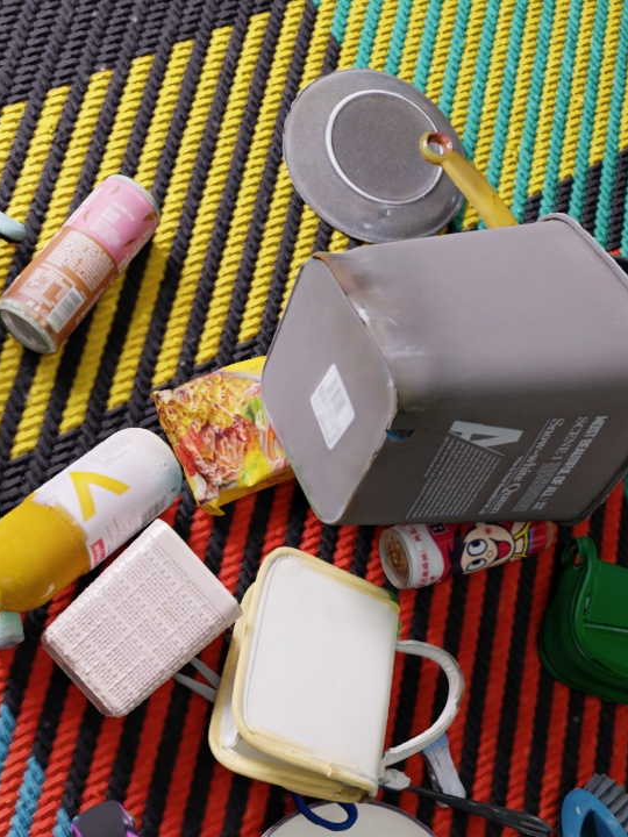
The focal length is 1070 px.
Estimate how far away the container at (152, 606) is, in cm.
74.9
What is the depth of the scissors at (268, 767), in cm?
76.6
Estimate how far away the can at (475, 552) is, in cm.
85.7
